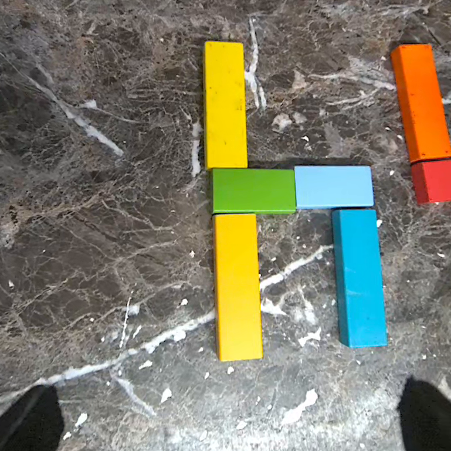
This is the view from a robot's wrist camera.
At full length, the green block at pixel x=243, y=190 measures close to 6.0 cm.
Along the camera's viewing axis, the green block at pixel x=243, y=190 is 27.9 cm out.
